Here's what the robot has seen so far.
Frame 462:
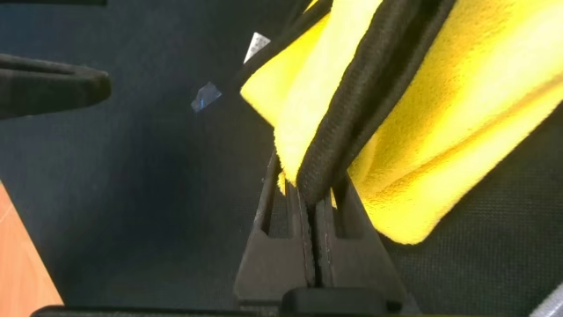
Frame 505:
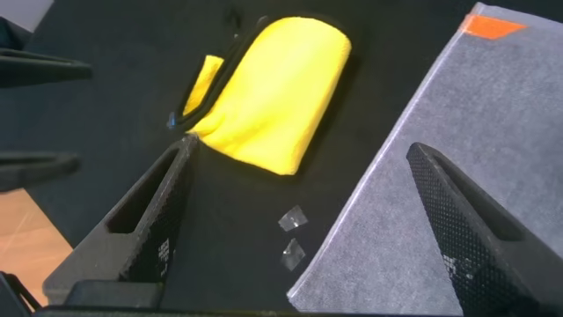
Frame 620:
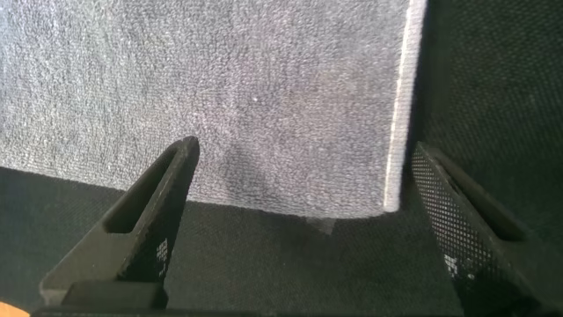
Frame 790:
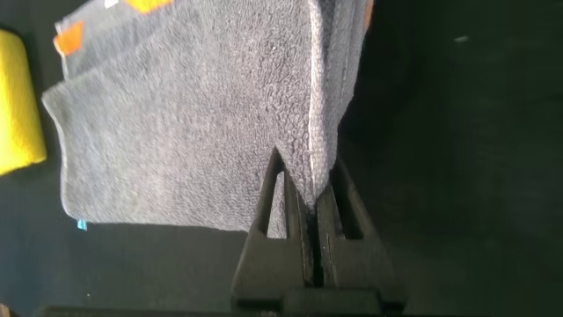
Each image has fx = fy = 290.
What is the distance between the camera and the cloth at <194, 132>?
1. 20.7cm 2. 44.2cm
1. 20.7cm
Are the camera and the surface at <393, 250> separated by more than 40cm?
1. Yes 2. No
2. No
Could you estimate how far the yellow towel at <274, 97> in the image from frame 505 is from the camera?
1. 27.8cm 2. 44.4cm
1. 27.8cm
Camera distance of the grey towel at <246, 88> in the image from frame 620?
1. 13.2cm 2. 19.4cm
1. 13.2cm
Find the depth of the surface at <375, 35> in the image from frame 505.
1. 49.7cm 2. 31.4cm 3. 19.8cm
2. 31.4cm
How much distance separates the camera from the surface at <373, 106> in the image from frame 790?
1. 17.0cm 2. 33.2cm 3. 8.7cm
1. 17.0cm
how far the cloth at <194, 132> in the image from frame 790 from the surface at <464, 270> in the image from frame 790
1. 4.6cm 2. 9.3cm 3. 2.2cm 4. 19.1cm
4. 19.1cm
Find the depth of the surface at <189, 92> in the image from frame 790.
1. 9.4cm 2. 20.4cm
2. 20.4cm
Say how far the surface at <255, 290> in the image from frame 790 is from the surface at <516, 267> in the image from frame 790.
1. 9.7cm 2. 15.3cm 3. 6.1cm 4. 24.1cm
2. 15.3cm
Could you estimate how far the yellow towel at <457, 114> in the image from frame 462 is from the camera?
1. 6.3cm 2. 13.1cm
2. 13.1cm
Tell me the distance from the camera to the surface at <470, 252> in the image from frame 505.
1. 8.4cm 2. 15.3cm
1. 8.4cm
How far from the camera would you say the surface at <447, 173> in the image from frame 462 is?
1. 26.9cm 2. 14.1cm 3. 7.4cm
2. 14.1cm
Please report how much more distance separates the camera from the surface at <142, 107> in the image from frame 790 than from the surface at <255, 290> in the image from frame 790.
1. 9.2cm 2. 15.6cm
2. 15.6cm
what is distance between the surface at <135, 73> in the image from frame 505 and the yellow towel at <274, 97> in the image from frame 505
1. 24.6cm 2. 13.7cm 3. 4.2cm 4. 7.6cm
1. 24.6cm
